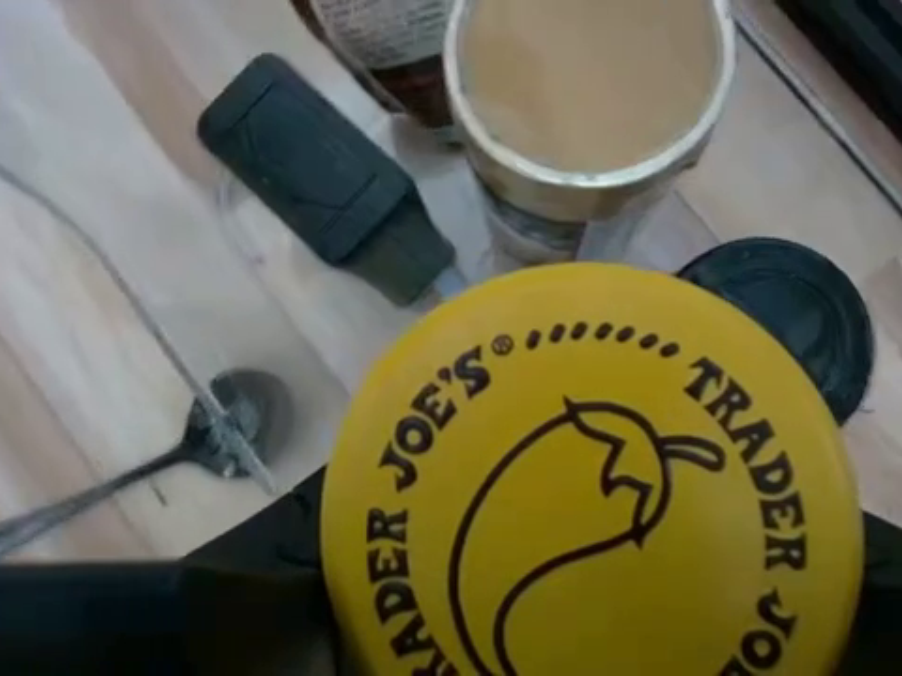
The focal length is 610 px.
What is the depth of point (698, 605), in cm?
5.2
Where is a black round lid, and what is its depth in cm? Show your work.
Pixel: (763, 273)
Endpoints: (728, 244), (869, 373)
Span in pixels = √((869 - 728)² + (373 - 244)²) = 191 px
True span ≈ 3.7 cm
Distance from the camera = focal length × true span / span in pixels = 610 × 3.7 / 191 = 11.8 cm
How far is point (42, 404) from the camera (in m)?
0.25
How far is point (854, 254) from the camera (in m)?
0.23
